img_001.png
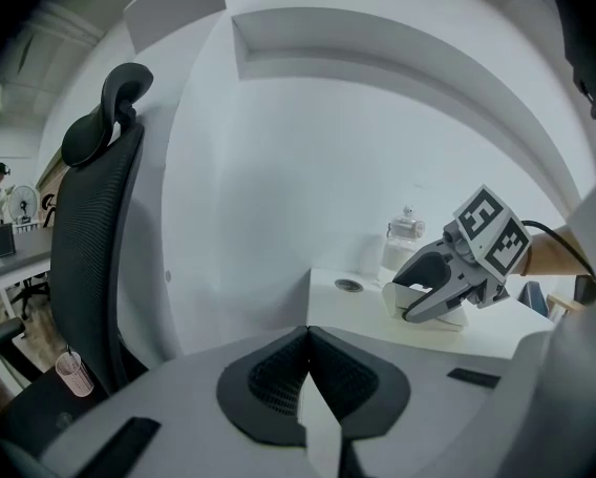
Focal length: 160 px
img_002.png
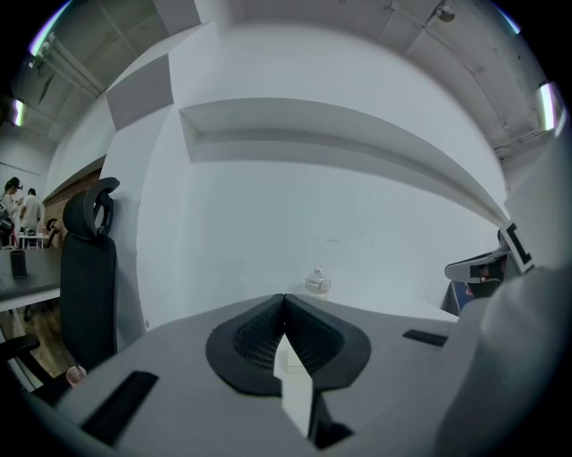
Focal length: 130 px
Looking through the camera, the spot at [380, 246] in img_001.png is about 41.1 cm away.
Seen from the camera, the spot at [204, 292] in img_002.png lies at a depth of 42.6 cm.
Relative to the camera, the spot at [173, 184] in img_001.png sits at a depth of 27.4 cm.
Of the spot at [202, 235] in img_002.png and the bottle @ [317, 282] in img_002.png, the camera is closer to the bottle @ [317, 282] in img_002.png.
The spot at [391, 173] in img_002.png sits 47.6 cm from the camera.
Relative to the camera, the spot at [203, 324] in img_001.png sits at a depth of 40.1 cm.
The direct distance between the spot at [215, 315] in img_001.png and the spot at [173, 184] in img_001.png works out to 42.1 cm.
